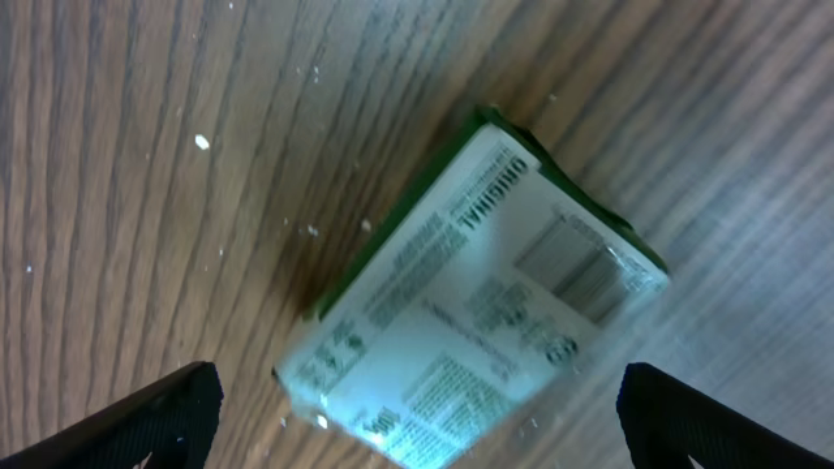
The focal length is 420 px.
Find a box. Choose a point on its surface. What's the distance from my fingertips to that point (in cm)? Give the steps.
Where the fingertips would meet: at (412, 388), depth ≈ 9.5 cm
Box: at (499, 267), depth ≈ 9.0 cm
Forward = object depth − fingertip depth = 9.0 − 9.5 = -0.5 cm
Right of the fingertips ≈ 1.8 cm
Down from the fingertips ≈ -2.7 cm
Distance = √(forward² + right² + down²) = √((-0.5)² + 1.8² + (-2.7)²) = 3.3 cm
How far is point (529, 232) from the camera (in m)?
0.086
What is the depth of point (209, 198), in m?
0.126
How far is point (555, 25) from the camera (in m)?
0.097
